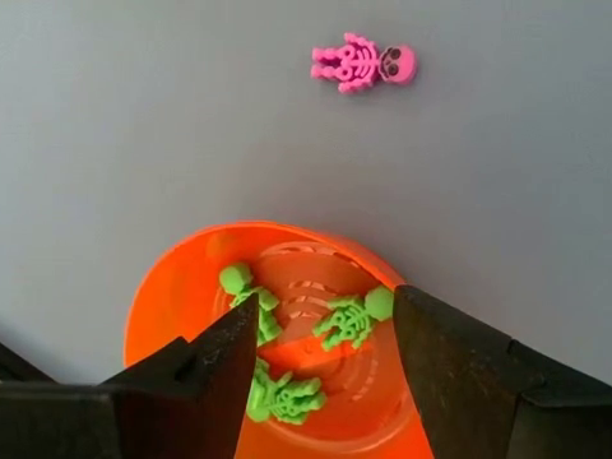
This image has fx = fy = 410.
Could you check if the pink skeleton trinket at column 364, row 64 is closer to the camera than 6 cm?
nope

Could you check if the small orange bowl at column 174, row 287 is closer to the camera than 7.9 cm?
nope

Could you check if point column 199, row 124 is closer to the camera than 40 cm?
yep

